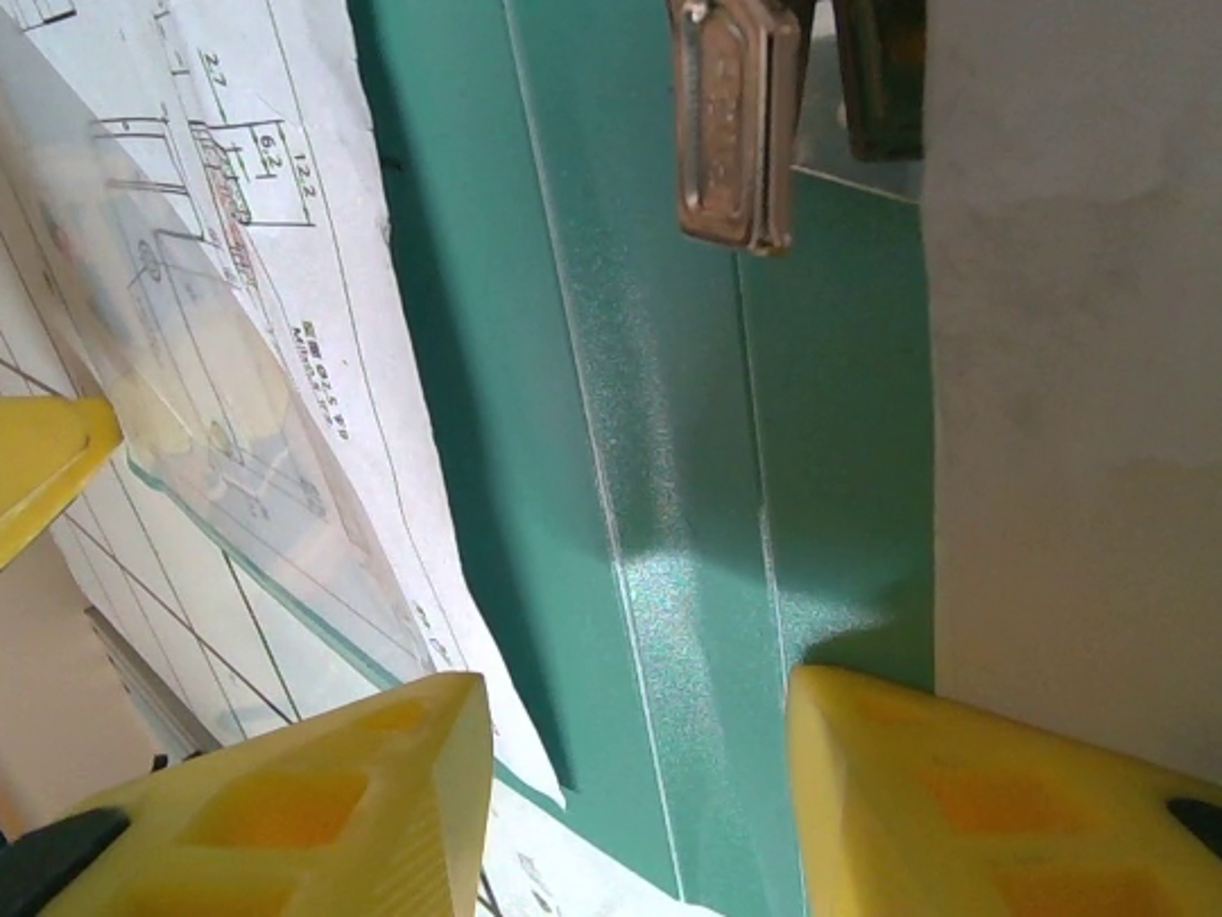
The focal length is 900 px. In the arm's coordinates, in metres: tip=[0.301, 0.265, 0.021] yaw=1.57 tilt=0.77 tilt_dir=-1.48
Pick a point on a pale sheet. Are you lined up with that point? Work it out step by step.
Pale sheet: pixel (1143, 395)
Where the gripper would land if lowered vertically: (709, 651)
Error right in the picture ≈ 0.034 m
Error up in the picture ≈ 0.048 m
Picture right, in the arm's axes = (cos(yaw), sin(yaw)) = (cos(1.57), sin(1.57)) = (0.001, 1.000)
Picture up, in the arm's axes = (-sin(yaw), cos(yaw)) = (-1.000, 0.001)
Move = error right · picture right + error up · picture up = 0.034 · (0.001, 1.000) + 0.048 · (-1.000, 0.001) = (-0.048, 0.034) m
Target = tip + move = (0.301, 0.265) + (-0.048, 0.034) = (0.253, 0.299) m
Distance to move = √((-0.048)² + 0.034²) = 0.059 m
Lined up (within 0.02 m)? 0.059 ≥ 0.02, so no
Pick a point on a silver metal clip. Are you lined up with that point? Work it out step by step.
Silver metal clip: pixel (723, 80)
Where the gripper would land if lowered vertically: (709, 651)
Error right in the picture ≈ 0.006 m
Error up in the picture ≈ 0.064 m
Picture right, in the arm's axes = (cos(yaw), sin(yaw)) = (cos(1.57), sin(1.57)) = (0.001, 1.000)
Picture up, in the arm's axes = (-sin(yaw), cos(yaw)) = (-1.000, 0.001)
Move = error right · picture right + error up · picture up = 0.006 · (0.001, 1.000) + 0.064 · (-1.000, 0.001) = (-0.064, 0.006) m
Target = tip + move = (0.301, 0.265) + (-0.064, 0.006) = (0.237, 0.271) m
Distance to move = √((-0.064)² + 0.006²) = 0.064 m
Lined up (within 0.02 m)? 0.064 ≥ 0.02, so no
